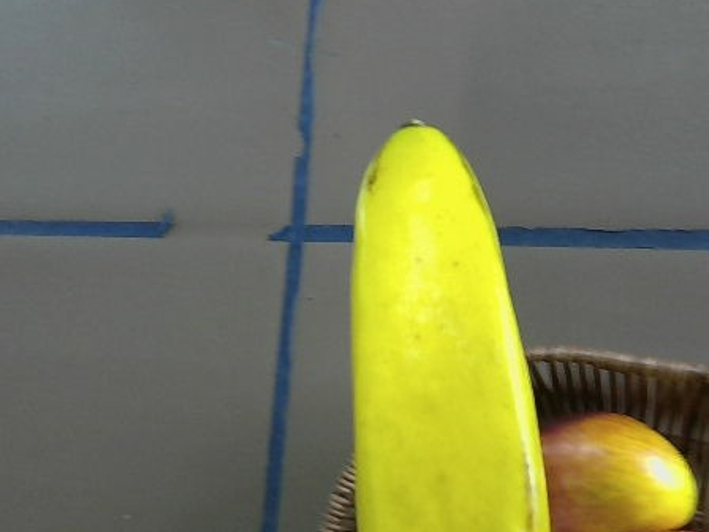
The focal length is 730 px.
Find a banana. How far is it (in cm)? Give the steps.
Location: (453, 531)
Endpoints: (353, 397), (530, 391)
Span in pixels = sqrt((530 - 353)^2 + (397 - 391)^2) = 177 px
True span: about 4.0 cm
Depth = focal length * true span / span in pixels = 730 * 4.0 / 177 = 16.5 cm
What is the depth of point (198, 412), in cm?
43.3
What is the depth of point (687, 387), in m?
0.314
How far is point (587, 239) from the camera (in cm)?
37.4
